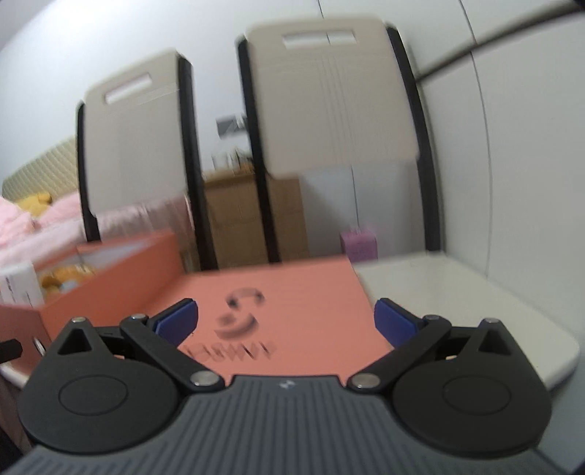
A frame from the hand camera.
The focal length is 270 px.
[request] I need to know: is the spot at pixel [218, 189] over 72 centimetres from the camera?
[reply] Yes.
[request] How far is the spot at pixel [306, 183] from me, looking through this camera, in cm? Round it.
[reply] ~136 centimetres.
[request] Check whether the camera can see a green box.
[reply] No.
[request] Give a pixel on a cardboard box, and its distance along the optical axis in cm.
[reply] [252, 219], 97 centimetres
